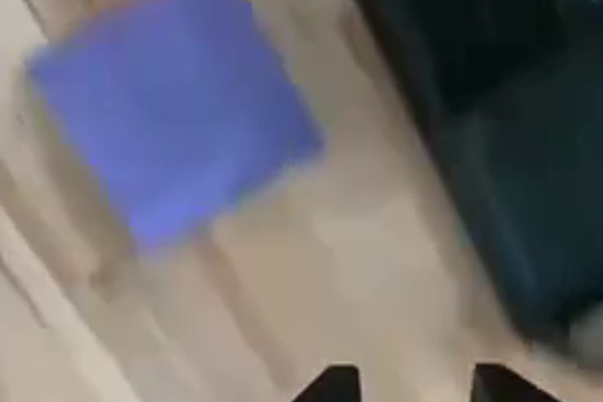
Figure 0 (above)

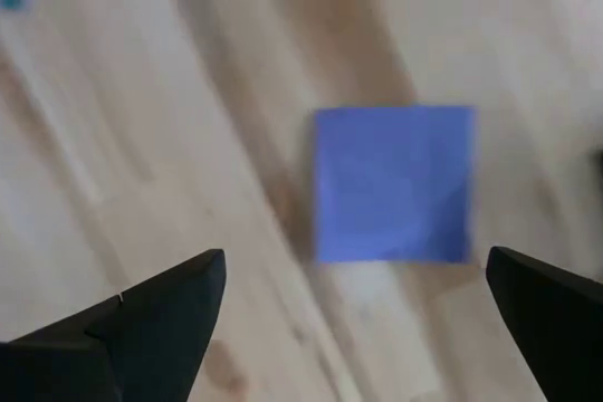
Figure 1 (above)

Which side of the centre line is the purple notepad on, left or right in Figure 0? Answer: left
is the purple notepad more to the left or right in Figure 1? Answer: right
